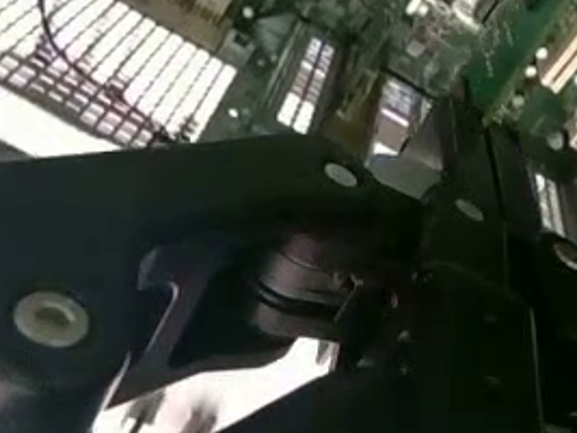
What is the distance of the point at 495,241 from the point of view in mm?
117

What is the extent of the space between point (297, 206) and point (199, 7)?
29.0 cm

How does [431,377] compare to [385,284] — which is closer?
[431,377]

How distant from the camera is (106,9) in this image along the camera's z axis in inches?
13.90

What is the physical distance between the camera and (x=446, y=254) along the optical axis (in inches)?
4.24

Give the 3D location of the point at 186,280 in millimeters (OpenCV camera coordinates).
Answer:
(-11, 7, 100)

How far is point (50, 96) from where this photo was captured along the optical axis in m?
0.276

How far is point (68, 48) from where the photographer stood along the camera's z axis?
31.9 cm

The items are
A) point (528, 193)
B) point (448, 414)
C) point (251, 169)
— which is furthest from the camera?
point (528, 193)

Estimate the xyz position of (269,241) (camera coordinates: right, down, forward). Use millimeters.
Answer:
(-2, 3, 108)

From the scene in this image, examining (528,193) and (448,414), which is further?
(528,193)

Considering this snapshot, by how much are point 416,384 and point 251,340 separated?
31 mm

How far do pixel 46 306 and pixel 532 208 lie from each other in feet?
0.279

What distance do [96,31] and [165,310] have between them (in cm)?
25.7

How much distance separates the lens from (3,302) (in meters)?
0.077

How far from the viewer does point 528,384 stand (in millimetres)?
85

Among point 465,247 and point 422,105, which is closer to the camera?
point 465,247

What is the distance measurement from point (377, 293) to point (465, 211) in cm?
1.8

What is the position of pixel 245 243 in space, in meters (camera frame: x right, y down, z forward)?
(-0.005, 0.003, 0.104)

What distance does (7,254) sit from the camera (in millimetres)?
81

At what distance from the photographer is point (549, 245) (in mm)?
126

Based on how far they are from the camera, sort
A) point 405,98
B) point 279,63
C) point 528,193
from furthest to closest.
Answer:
point 405,98, point 279,63, point 528,193
